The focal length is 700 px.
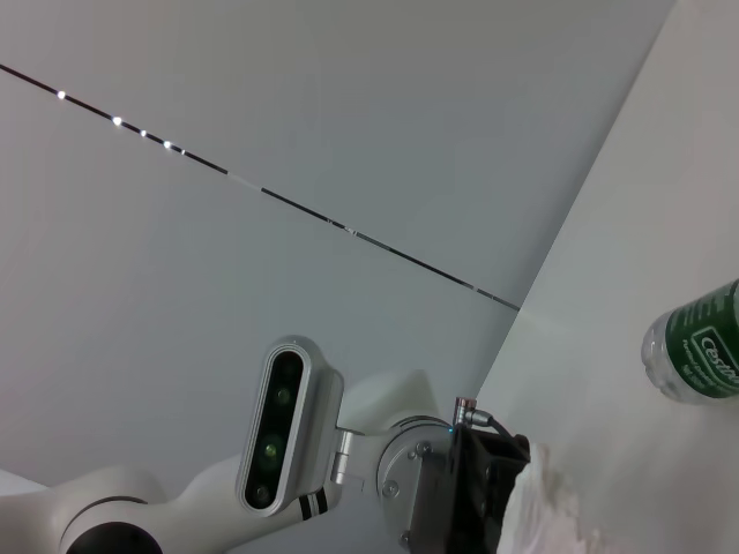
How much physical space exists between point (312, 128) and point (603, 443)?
47.0 cm

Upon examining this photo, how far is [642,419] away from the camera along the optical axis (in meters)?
0.514

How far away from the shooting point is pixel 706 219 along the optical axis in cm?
55.0

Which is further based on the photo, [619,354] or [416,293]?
[416,293]

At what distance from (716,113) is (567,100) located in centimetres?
23.7

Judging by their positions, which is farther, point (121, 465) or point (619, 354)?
point (121, 465)

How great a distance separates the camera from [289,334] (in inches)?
33.71

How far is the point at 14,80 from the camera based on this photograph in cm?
77.2

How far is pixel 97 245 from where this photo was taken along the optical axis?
2.684 feet

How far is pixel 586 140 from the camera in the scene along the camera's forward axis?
83.4 centimetres

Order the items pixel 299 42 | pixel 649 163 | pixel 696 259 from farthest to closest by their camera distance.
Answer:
1. pixel 299 42
2. pixel 649 163
3. pixel 696 259

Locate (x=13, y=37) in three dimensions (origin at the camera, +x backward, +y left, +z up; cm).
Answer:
(-76.2, 39.3, 26.1)

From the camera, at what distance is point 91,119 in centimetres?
78.7

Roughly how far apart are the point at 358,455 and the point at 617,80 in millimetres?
599

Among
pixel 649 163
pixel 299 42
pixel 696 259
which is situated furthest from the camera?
pixel 299 42

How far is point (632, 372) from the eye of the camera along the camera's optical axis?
0.554 meters

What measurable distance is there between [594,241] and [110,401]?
0.595m

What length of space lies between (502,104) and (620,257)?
10.10 inches

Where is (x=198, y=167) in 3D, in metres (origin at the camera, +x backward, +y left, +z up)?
(-0.807, 0.206, 0.128)

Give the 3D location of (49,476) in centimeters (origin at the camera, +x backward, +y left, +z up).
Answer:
(-87.3, 40.6, -24.5)

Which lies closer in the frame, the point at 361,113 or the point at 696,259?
the point at 696,259

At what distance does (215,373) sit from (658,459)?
1.791ft

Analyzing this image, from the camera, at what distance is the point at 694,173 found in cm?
59.6
